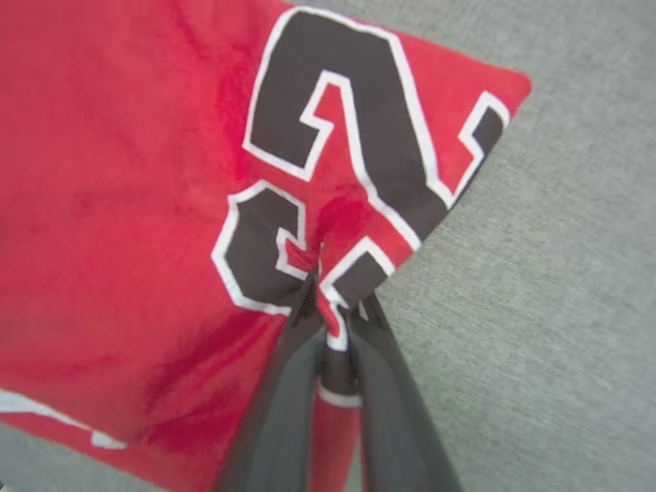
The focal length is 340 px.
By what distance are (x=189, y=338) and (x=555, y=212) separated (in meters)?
0.129

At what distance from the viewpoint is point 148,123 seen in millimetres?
111

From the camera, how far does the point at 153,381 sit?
10.7 centimetres

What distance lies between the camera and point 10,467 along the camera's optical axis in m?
0.120

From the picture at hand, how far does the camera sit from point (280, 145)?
0.328ft

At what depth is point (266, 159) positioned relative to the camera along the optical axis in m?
0.102

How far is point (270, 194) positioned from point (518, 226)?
8.3 cm

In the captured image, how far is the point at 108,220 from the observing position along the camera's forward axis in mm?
109

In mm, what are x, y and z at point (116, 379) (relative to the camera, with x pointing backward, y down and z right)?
(-106, 43, -69)

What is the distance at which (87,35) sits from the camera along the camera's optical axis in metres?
0.111

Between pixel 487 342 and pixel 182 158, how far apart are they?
119 mm

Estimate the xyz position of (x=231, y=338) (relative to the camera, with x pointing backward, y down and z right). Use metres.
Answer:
(-0.107, 0.030, -0.031)

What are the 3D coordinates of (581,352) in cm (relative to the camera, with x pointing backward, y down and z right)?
(-11.3, 3.6, 8.6)

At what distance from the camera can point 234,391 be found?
106 mm

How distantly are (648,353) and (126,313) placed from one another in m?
0.177

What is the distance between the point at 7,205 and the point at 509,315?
17.5 cm

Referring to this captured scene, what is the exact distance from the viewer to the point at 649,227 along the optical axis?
0.115m

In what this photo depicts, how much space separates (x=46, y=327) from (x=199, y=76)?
0.097 metres
